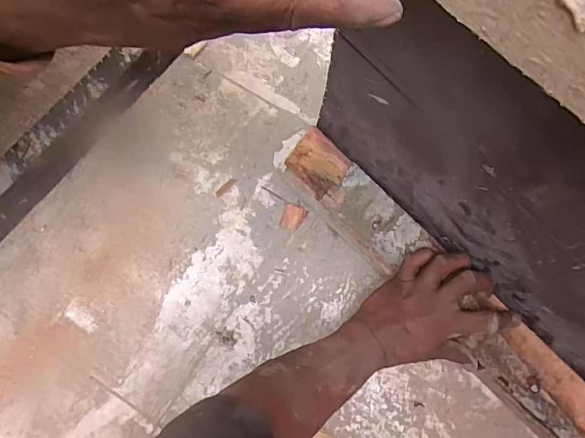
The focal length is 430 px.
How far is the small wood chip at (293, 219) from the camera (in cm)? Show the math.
Opposite edges: (296, 206), (288, 230)
Actual size ≈ 3.2 cm
Size in pixels = √((296 - 288)² + (230 - 206)²) = 25 px
Depth = focal length · actual size / size in pixels = 430 · 3.2 / 25 = 55.0 cm
